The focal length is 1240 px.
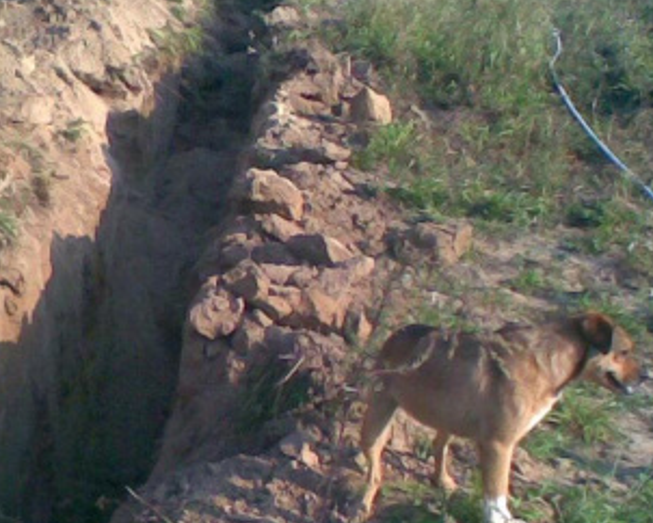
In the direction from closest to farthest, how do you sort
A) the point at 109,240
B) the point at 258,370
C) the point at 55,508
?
the point at 258,370, the point at 55,508, the point at 109,240

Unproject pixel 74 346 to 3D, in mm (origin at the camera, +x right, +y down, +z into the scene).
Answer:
(-1586, 535, 7684)

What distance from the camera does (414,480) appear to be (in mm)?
5037

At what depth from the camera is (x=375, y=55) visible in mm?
10201

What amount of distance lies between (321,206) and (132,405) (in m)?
1.84

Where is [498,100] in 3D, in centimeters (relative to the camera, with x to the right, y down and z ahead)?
(128, -120, 947)

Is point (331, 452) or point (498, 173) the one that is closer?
point (331, 452)

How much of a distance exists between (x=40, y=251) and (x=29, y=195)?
1.39ft

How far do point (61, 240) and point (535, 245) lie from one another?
292 cm

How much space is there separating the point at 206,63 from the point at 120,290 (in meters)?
3.89

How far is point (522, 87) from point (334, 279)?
13.2 feet

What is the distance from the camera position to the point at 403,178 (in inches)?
320

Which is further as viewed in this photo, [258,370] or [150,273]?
[150,273]

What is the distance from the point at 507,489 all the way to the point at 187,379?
2066mm

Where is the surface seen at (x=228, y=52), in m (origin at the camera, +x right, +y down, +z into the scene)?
(-1.00, -2.09, 12.58)

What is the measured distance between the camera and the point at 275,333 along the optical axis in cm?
583

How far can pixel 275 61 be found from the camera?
398 inches

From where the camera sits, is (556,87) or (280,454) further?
(556,87)

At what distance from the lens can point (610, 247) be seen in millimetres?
7697

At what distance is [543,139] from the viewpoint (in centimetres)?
901

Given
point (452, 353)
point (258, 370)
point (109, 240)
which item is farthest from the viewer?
point (109, 240)

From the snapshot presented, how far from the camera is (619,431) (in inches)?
223

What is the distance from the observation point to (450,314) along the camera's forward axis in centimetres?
644
